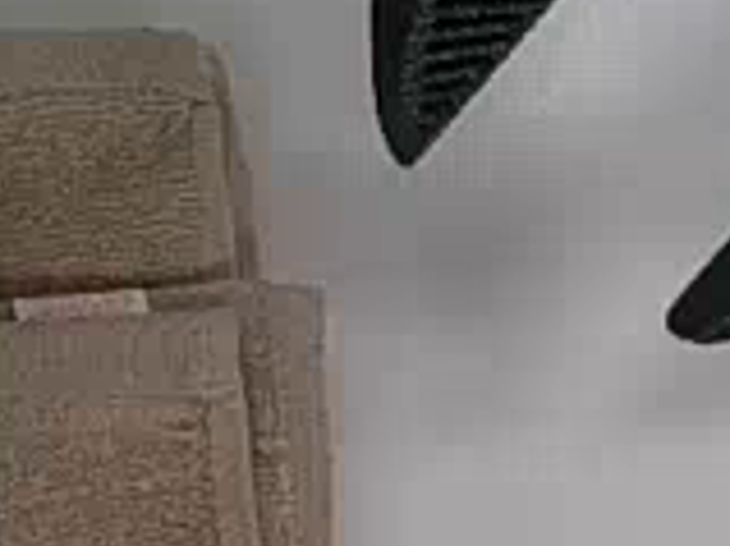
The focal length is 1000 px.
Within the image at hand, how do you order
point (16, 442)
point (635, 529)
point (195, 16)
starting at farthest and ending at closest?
point (635, 529)
point (195, 16)
point (16, 442)

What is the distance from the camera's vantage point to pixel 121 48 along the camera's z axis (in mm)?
231

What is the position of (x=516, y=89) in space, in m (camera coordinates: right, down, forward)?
(0.043, -0.052, 0.296)

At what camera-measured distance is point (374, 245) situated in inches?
11.01

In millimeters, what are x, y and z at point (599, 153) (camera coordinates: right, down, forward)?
(69, -35, 308)

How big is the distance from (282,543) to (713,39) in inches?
8.16

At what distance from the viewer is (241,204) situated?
0.259m

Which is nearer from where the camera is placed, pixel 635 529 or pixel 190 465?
pixel 190 465

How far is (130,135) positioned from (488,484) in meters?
0.148

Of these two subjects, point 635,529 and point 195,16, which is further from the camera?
point 635,529

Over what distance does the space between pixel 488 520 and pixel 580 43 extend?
0.472 ft

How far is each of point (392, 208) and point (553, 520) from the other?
0.110 metres

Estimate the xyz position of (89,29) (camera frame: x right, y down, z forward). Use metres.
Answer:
(-0.068, -0.060, 0.248)

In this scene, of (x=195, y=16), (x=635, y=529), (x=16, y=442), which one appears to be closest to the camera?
(x=16, y=442)

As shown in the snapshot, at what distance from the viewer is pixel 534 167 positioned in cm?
30.0

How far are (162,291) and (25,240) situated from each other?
33mm

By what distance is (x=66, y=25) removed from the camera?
0.246 metres

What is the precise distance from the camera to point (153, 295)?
22.8 centimetres

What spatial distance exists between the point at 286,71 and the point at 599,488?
16.0cm

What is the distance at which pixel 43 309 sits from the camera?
0.218 metres

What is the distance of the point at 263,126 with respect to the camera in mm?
266

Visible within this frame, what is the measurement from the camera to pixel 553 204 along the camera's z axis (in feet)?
0.992

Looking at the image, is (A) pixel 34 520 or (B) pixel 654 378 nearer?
(A) pixel 34 520
